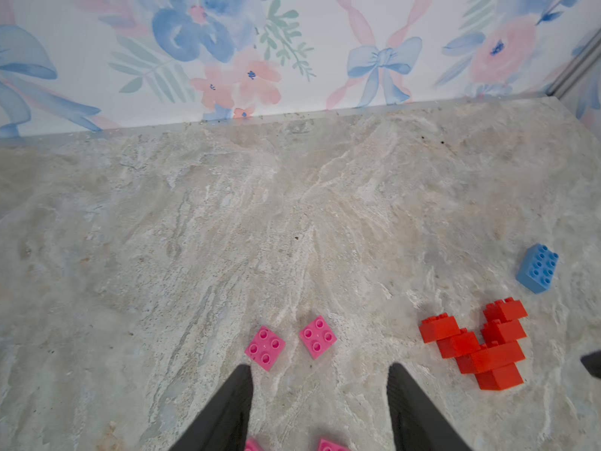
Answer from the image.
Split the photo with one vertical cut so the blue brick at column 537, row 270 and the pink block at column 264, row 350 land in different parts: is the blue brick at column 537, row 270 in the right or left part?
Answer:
Right
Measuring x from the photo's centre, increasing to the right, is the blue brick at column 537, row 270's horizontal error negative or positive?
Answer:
Positive
